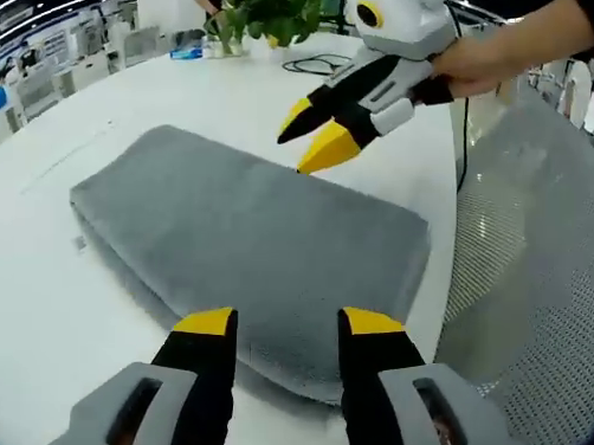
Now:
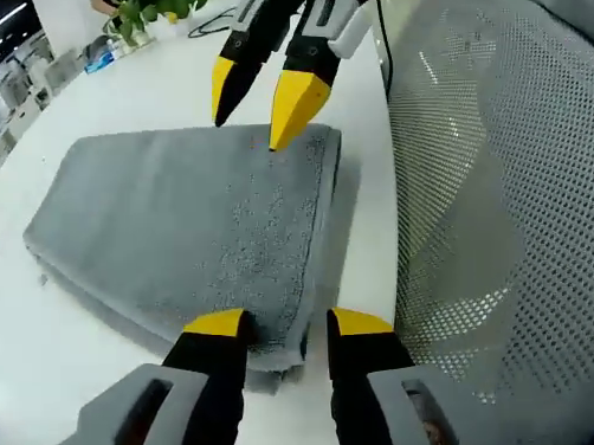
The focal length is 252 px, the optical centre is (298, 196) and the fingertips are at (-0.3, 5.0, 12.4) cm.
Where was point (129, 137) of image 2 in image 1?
[220, 148]
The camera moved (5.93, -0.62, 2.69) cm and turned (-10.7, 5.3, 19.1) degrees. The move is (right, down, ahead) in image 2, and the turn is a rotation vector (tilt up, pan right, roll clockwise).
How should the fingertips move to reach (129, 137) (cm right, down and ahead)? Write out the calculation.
Match in image 1: (220, 148)
Lens distortion: too large to triangulate
Depth by eye ≈ 21.6 cm
Right of the camera ≈ -17.7 cm
Down from the camera ≈ -6.2 cm
Offset = (right, down, depth) - fingertips = (-17.7, -6.2, 21.6) - (-0.3, 5.0, 12.4) = (-17.4, -11.2, 9.2) cm
Would the fingertips close on that exact spot? no
